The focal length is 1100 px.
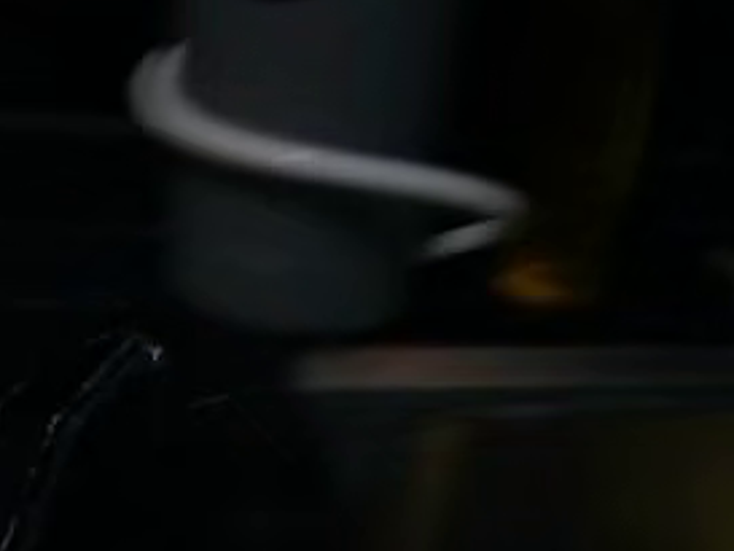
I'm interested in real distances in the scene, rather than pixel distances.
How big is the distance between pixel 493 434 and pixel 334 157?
0.457ft

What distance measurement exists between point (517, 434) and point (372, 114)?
15.3 cm

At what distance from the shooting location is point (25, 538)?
2.97 inches

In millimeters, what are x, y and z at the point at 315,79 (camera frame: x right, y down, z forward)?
(-19, -74, 409)

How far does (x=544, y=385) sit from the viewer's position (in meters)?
0.485

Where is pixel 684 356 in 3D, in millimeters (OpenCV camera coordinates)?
(149, 37, 514)

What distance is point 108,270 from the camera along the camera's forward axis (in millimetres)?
488

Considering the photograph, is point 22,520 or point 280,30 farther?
point 280,30

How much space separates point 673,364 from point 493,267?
9.5 centimetres

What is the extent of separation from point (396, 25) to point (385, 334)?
0.449 feet

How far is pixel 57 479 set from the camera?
0.265 feet

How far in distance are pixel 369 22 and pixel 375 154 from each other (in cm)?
5.1

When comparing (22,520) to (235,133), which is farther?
(235,133)

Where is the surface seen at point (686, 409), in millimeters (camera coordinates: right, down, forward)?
(145, 61, 499)

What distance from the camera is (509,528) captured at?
48.2cm

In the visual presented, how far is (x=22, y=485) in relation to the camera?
79mm

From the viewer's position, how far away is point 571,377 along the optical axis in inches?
19.32

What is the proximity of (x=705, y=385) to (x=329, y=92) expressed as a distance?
0.228 meters

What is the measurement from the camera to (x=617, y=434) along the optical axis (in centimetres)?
49.0

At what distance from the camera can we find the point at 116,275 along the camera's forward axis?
486 mm
